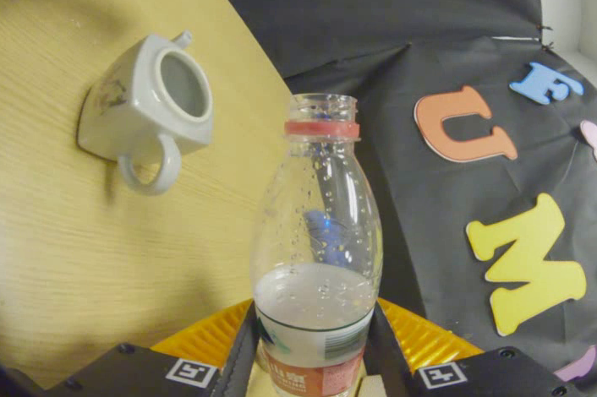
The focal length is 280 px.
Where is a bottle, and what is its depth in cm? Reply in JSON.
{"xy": [314, 256], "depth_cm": 10.1}
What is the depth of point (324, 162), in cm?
10.3
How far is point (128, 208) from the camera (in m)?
0.158
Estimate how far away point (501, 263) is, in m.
0.503
